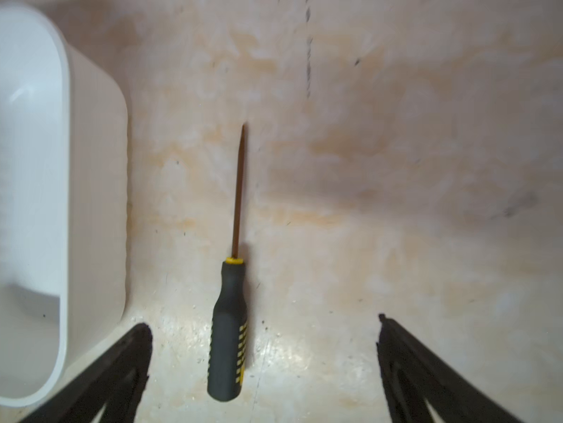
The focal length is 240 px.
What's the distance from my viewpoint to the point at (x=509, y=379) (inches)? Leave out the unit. 6.6
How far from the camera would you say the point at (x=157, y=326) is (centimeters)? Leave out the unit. 19.9
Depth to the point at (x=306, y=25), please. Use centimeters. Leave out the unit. 17.7
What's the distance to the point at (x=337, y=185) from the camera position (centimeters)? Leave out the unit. 17.8
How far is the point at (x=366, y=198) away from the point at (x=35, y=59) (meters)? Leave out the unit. 0.281
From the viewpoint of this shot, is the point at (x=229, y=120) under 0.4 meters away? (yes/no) Yes
